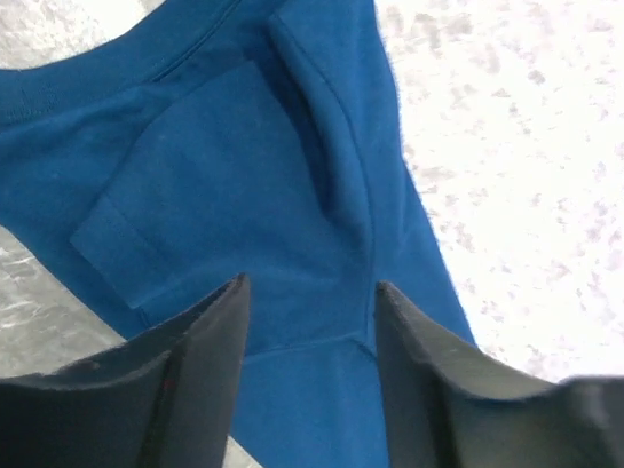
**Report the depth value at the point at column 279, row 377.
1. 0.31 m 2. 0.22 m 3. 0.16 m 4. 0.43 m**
1.

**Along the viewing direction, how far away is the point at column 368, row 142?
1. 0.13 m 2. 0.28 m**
2.

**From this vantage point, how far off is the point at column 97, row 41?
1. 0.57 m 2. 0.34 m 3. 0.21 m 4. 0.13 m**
3.

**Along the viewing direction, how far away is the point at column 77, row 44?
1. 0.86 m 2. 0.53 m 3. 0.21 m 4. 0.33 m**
3.

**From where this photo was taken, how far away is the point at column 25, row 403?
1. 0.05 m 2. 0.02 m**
1.

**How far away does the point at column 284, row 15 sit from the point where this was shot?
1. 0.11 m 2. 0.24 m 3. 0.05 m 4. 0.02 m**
2.

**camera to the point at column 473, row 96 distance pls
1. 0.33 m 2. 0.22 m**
1.

